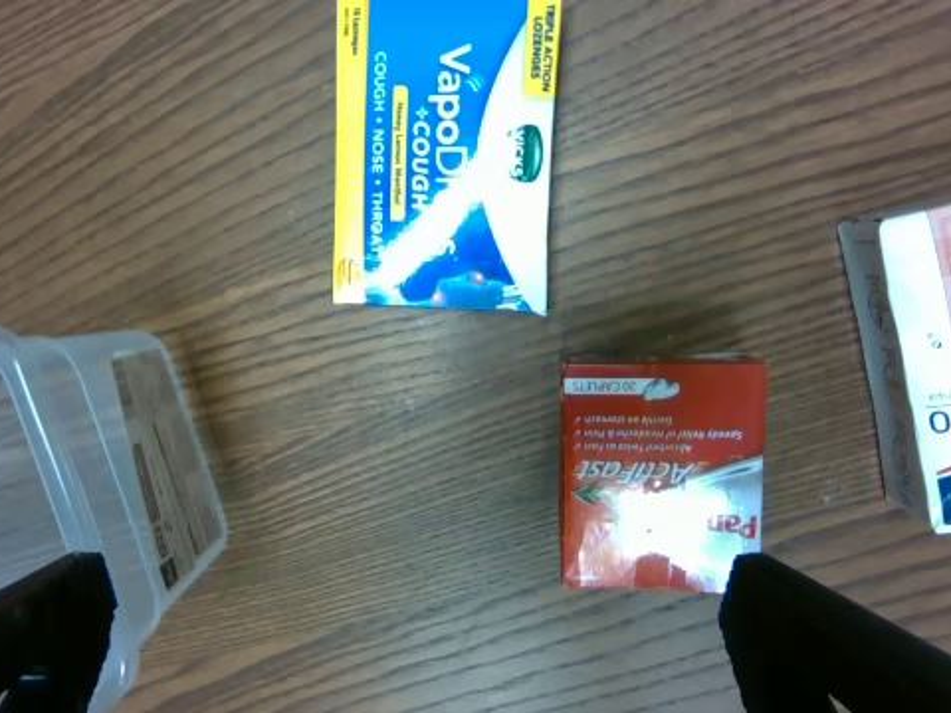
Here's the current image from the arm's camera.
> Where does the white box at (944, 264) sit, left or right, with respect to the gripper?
Right.
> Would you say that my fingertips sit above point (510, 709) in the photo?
Yes.
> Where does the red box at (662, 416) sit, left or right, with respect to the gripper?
Right.
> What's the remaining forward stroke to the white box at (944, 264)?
125 millimetres.
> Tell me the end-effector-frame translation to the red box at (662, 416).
Right 90 millimetres; down 44 millimetres; forward 127 millimetres.
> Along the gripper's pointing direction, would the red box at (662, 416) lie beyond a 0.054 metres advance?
Yes.
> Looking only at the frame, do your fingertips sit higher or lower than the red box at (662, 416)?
Lower.
